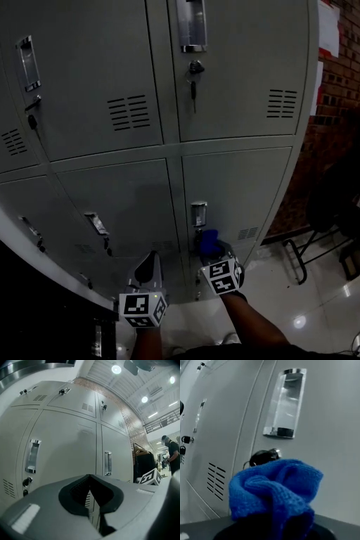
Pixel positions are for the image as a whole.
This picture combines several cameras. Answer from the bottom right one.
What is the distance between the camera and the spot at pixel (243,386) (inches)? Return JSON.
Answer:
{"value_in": 6.6}
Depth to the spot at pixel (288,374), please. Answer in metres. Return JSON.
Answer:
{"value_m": 0.121}
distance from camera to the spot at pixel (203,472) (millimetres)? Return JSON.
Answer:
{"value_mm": 202}
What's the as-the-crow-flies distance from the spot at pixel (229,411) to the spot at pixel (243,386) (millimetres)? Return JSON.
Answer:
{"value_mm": 56}
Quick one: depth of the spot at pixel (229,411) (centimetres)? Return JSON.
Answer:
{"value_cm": 17.5}
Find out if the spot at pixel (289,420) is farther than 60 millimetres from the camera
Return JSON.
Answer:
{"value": true}
